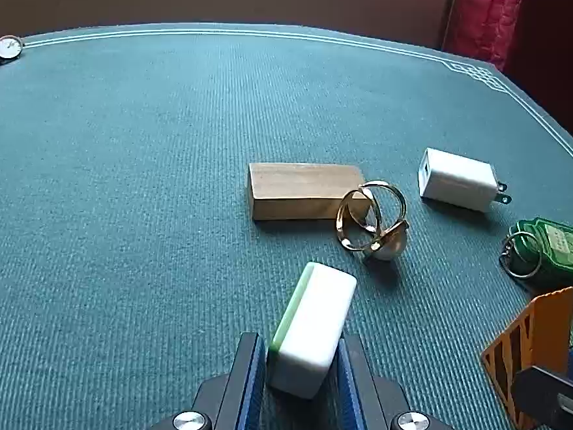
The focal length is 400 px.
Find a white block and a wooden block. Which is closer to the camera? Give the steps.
White block: pixel (302, 350), depth ≈ 11.5 cm
Wooden block: pixel (283, 190), depth ≈ 18.6 cm
Comparison: 11.5 < 18.6
Closer: white block
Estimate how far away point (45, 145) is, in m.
0.206
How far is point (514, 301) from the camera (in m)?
0.181
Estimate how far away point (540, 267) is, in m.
0.181
